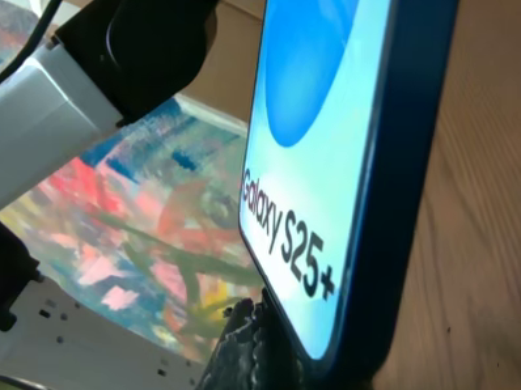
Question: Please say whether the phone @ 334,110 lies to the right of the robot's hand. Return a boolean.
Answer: true

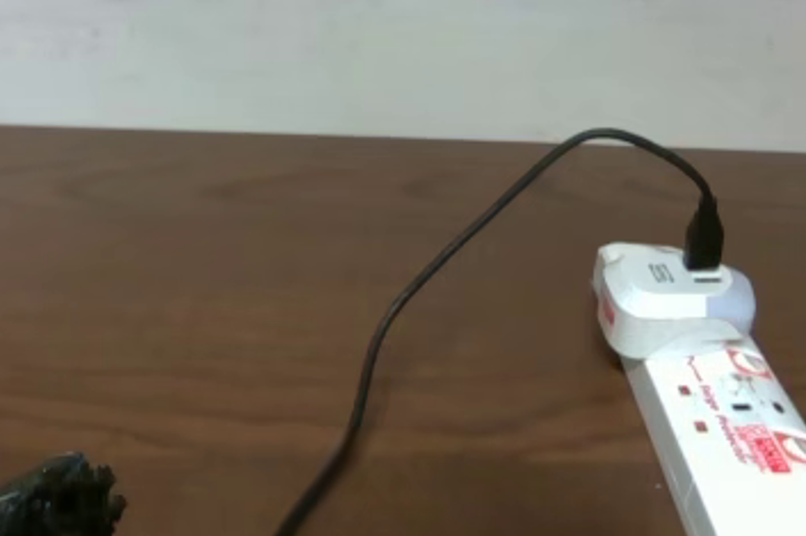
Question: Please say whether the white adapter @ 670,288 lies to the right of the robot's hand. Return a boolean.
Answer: true

